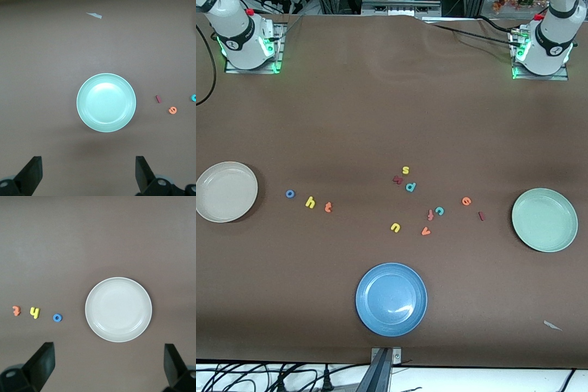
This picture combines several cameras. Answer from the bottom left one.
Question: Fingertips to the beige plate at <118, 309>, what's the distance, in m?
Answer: Distance from the claw tips to the beige plate at <118, 309> is estimated at 0.413m.

